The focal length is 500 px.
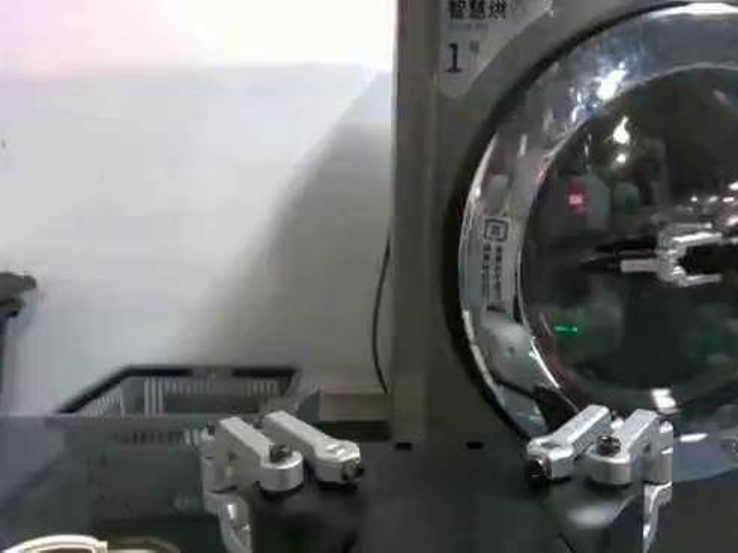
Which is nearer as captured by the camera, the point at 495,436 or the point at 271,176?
the point at 495,436

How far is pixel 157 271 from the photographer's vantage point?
141.5 centimetres

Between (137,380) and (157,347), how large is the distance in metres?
0.224

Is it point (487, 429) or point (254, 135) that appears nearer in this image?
point (487, 429)

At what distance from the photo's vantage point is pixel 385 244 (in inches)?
54.11

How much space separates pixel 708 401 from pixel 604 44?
46.5 cm

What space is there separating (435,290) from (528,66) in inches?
10.90

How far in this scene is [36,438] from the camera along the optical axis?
1.392 m

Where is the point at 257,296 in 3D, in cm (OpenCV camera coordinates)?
(-30.7, 5.7, 141.8)

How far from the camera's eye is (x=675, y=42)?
503 millimetres

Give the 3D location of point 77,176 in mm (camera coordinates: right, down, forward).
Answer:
(-767, -264, 1377)

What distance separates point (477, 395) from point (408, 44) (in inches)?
17.04

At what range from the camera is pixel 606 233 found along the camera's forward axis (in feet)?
1.886

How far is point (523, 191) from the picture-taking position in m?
0.539

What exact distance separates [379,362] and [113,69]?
1041 mm

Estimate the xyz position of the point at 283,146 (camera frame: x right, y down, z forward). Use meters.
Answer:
(-0.223, -0.344, 1.344)

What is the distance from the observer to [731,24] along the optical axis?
0.494 meters

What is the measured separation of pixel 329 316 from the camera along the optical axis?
1421mm

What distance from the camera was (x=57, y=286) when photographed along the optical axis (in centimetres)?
143.0

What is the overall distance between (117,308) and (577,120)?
132.1 centimetres

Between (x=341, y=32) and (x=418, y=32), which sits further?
(x=341, y=32)
